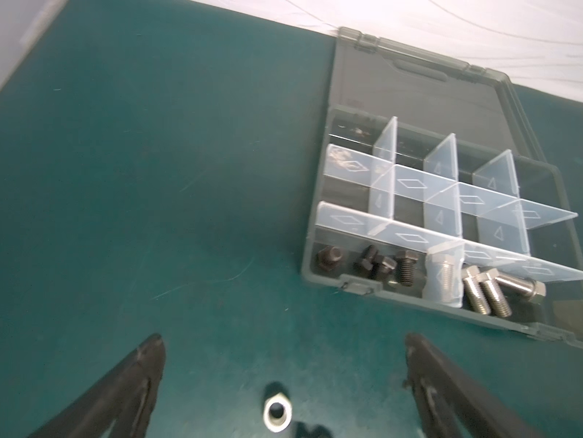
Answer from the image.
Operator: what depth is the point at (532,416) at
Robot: About 259 millimeters.
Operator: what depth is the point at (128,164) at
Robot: About 276 millimeters.
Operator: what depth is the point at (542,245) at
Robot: About 305 millimeters.
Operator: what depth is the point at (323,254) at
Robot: About 262 millimeters.
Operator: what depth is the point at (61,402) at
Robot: About 201 millimeters.
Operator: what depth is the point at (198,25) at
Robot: About 369 millimeters.
